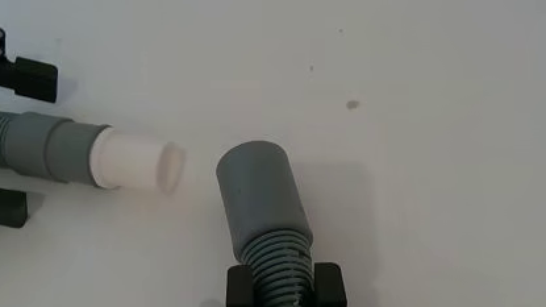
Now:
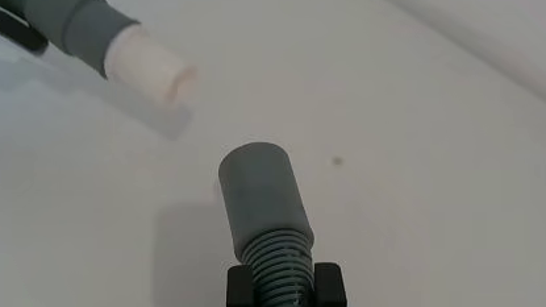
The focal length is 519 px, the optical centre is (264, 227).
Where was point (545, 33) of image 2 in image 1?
out of view
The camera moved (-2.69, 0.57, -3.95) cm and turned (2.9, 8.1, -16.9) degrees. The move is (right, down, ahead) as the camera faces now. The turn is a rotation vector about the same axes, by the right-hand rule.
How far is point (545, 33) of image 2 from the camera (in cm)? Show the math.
In image 1: out of view, so can't triangulate
Estimated depth: about 34.0 cm
